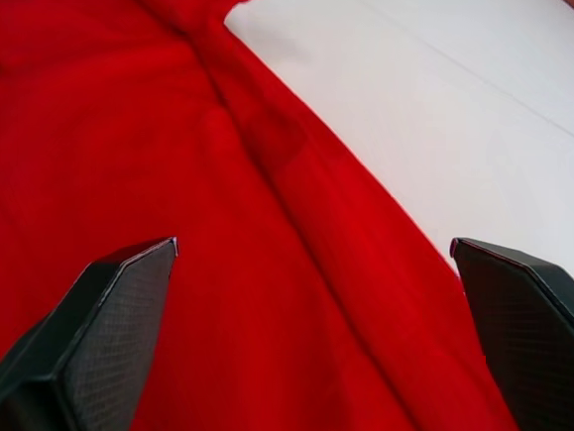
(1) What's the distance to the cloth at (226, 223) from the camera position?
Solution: Looks like 18.4 centimetres.
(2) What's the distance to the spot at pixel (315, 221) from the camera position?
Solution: Looks like 18.5 centimetres.
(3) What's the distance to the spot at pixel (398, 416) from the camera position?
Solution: Looks like 13.7 centimetres.
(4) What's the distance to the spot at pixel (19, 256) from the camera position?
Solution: Looks like 15.7 centimetres.
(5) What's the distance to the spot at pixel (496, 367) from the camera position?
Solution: Looks like 8.0 centimetres.
